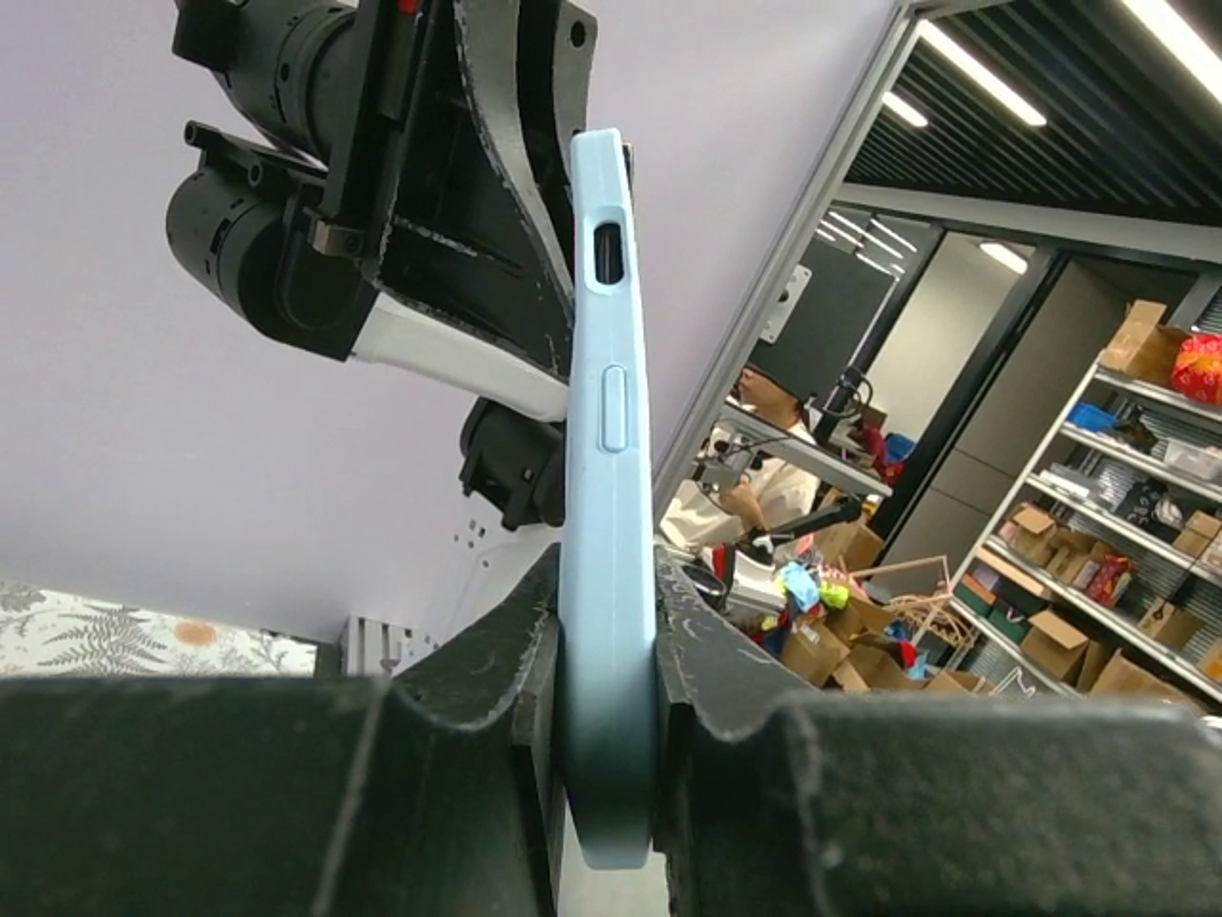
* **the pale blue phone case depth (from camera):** 0.09 meters
